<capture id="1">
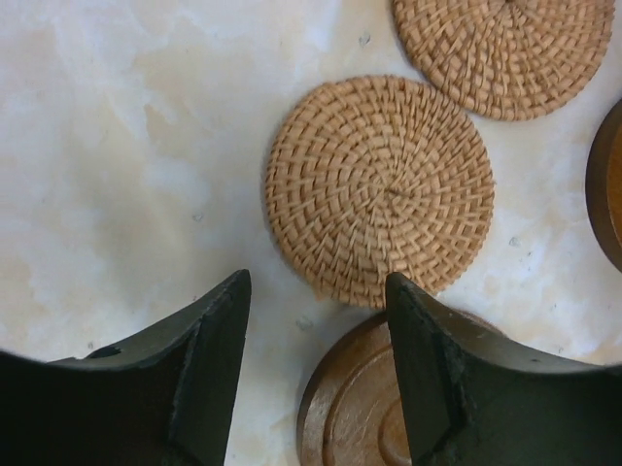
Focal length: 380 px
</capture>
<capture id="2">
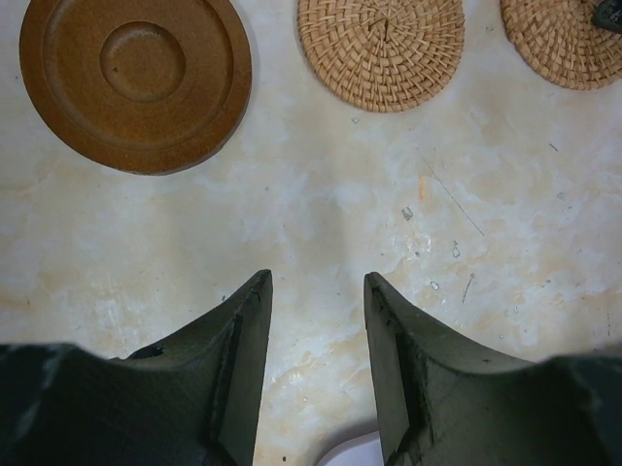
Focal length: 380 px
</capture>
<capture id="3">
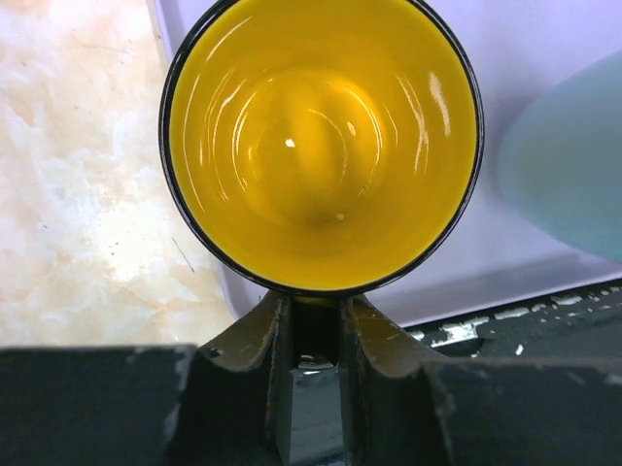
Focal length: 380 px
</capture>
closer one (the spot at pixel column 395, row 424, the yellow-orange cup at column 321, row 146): the spot at pixel column 395, row 424
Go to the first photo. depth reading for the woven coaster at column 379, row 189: 15.8 cm
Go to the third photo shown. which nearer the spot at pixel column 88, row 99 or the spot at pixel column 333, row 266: the spot at pixel column 333, row 266
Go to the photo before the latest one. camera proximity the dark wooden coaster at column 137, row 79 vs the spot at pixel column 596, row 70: the dark wooden coaster at column 137, row 79
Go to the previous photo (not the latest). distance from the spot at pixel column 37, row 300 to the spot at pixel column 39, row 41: 12.9 cm
